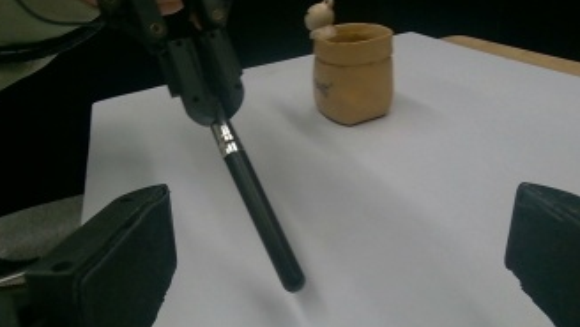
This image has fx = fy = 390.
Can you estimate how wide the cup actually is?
About 2.9 inches across.
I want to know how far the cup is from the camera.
Depth: 13.5 inches.
